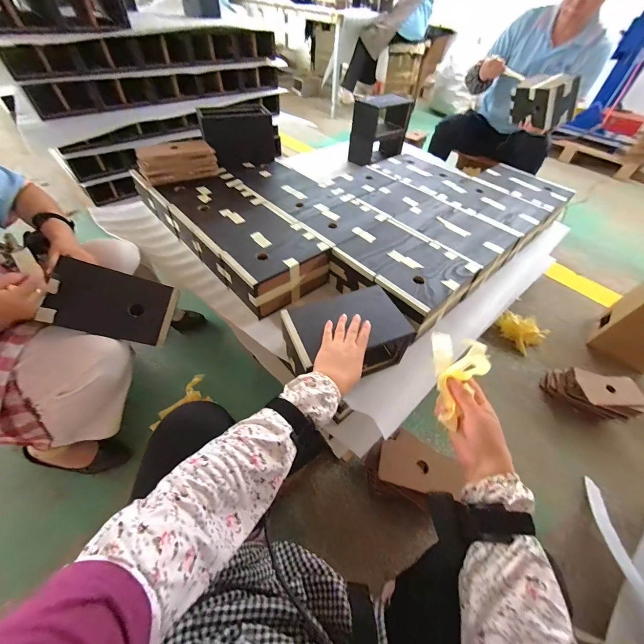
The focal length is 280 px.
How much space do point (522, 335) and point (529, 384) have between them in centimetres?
21.0

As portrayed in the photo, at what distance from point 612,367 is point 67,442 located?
181.6 cm

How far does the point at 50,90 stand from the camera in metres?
1.070

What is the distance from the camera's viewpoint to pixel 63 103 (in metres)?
1.117

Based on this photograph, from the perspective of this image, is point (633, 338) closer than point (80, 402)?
No

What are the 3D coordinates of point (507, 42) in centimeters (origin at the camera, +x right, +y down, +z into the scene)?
(89.7, -135.0, 137.2)

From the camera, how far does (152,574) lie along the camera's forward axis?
20.8cm

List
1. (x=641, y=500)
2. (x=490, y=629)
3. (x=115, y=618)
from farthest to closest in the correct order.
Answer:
(x=641, y=500) > (x=490, y=629) > (x=115, y=618)

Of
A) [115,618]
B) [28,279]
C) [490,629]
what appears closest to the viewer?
[115,618]

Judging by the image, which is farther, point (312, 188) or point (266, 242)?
point (312, 188)

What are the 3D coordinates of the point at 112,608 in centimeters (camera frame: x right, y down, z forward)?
(-13.4, 18.4, 18.2)

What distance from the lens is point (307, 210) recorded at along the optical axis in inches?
30.80

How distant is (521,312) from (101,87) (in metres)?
2.009

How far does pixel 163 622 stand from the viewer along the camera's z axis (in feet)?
0.688

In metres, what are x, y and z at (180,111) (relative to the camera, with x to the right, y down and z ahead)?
(-0.675, -1.000, 1.353)

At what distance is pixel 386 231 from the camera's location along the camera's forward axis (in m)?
0.735

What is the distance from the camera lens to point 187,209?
2.434 ft

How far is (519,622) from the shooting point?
0.847 ft

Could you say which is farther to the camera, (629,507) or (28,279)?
(629,507)

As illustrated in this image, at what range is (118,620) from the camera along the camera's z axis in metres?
0.181

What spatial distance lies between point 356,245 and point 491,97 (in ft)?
5.107

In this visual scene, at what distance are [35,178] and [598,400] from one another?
120.29 inches
